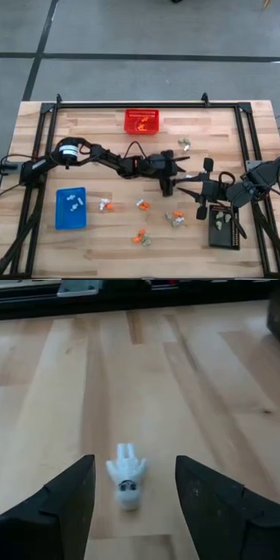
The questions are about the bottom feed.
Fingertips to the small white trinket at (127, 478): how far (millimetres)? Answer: Around 14 mm, I'd say.
